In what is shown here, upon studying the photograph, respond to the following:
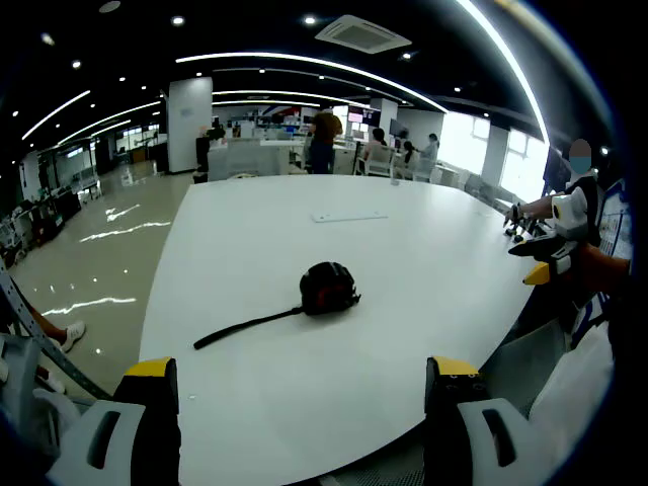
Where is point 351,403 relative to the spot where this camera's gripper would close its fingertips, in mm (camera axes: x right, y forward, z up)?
(50, 118, -134)

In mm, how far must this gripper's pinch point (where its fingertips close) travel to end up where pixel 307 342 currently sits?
210

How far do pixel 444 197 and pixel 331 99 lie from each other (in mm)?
6777

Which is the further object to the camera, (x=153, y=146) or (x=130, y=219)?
(x=153, y=146)

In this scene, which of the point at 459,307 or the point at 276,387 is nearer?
the point at 276,387

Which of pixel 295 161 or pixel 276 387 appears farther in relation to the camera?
pixel 295 161

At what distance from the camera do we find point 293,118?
5.586 m

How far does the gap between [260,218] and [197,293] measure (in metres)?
0.349

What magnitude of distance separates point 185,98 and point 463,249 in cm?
631.9

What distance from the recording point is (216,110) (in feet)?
16.741

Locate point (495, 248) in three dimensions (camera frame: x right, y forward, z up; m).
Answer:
(0.805, 0.683, 0.040)

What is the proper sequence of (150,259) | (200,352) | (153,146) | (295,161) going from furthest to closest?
(153,146)
(295,161)
(150,259)
(200,352)

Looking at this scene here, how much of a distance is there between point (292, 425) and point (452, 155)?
7.330 m

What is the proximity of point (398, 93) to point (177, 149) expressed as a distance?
6792mm

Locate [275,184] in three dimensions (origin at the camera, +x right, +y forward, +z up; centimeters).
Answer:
(-16.9, 97.2, 34.6)

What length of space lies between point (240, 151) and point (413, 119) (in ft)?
25.391

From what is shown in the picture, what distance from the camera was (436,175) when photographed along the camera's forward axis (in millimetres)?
4639

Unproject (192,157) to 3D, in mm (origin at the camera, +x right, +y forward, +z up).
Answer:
(-3140, 4619, 2653)

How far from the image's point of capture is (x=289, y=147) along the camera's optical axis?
322.2 cm

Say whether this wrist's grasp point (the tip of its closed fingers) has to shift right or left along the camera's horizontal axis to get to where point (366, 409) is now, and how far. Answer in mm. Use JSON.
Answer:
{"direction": "right", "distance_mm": 68}

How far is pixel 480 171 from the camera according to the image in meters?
4.222

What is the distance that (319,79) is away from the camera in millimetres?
5022

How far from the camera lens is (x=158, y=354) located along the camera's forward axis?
0.813ft

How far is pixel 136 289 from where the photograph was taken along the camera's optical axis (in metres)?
1.458

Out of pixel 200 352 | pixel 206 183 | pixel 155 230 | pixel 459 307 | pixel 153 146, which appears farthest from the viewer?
pixel 153 146

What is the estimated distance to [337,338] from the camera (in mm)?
323

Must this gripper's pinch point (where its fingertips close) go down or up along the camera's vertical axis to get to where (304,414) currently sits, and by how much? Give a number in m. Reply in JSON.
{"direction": "down", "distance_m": 0.139}
